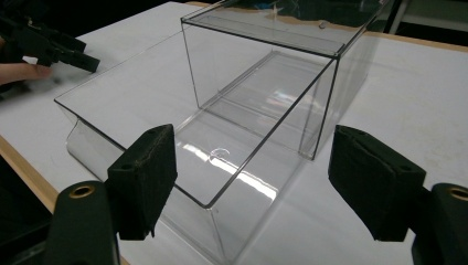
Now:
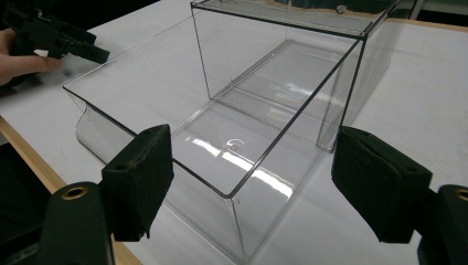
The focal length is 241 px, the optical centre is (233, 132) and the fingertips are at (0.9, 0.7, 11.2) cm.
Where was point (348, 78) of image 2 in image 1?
[325, 92]
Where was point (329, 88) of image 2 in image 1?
[307, 102]
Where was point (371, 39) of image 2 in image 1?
[345, 56]
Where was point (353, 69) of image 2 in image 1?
[329, 83]
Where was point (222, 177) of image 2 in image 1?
[207, 184]
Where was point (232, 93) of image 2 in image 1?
[219, 103]
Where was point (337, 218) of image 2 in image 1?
[317, 221]
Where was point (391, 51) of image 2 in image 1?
[368, 63]
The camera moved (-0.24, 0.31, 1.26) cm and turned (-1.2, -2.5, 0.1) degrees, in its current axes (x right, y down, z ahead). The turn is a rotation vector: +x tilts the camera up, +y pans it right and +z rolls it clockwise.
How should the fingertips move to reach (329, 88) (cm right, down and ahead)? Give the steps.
Same point in image 1: (307, 102)
Lens distortion: small, but the parallax is too slight for a reliable depth
Depth by eye ≈ 15.2 cm
Right of the camera = (x − centre x) × depth / focal length = (329 − 233) × 15.2 / 241 = 6.1 cm
Down from the camera = (y − centre y) × depth / focal length = (88 − 132) × 15.2 / 241 = -2.8 cm
From the fingertips = (right, down, depth) − fingertips = (6.1, -2.8, 15.2) − (0.9, 0.7, 11.2) = (5.2, -3.5, 4.0) cm
Between the fingers? no
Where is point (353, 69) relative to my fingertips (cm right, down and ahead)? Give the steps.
Same point in image 1: (329, 83)
Lens distortion: small, but the parallax is too slight for a reliable depth
Depth by eye ≈ 15.8 cm
Right of the camera = (x − centre x) × depth / focal length = (353 − 233) × 15.8 / 241 = 7.9 cm
Down from the camera = (y − centre y) × depth / focal length = (69 − 132) × 15.8 / 241 = -4.1 cm
From the fingertips = (right, down, depth) − fingertips = (7.9, -4.1, 15.8) − (0.9, 0.7, 11.2) = (7.0, -4.8, 4.6) cm
Between the fingers? no
